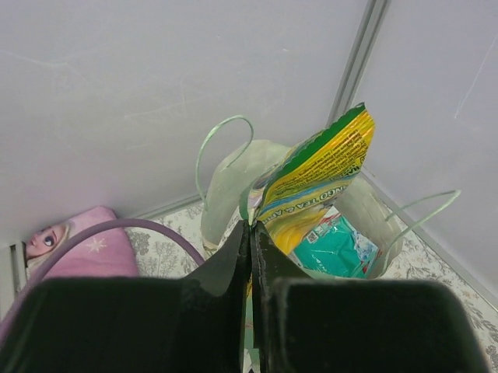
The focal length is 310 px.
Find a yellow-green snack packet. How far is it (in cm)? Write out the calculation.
Location: (291, 197)
Edges: (291, 148), (339, 194)
Apparent size = sqrt((339 - 291)**2 + (194 - 148)**2) = 66 px
Actual size ~ 3.2 cm
Depth = focal length * actual size / apparent size = 310 * 3.2 / 66 = 15.0 cm
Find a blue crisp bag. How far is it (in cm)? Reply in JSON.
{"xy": [334, 249], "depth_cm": 34.2}
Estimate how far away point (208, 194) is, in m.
0.343
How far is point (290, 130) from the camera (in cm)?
72.5
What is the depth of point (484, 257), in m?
0.571
